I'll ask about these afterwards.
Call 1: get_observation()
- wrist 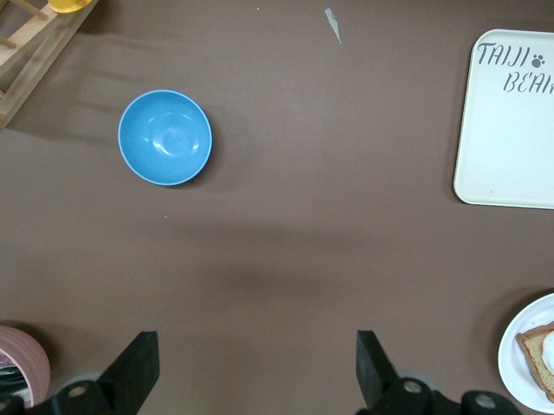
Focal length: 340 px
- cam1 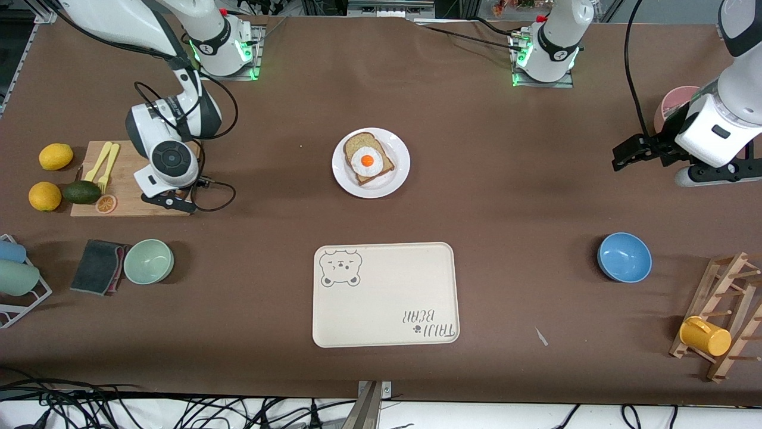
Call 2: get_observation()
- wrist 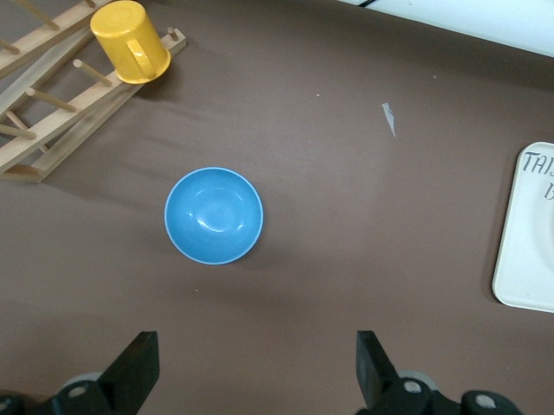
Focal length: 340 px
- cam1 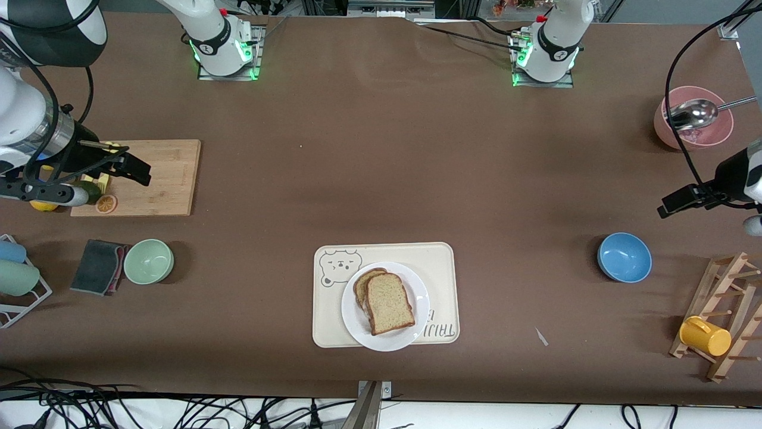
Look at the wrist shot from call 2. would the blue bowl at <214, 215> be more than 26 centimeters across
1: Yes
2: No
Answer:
2
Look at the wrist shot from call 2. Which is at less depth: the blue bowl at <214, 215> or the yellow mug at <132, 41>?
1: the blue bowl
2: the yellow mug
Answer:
2
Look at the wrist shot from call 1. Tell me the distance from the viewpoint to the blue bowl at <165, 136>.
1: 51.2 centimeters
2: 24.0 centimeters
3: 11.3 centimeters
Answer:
1
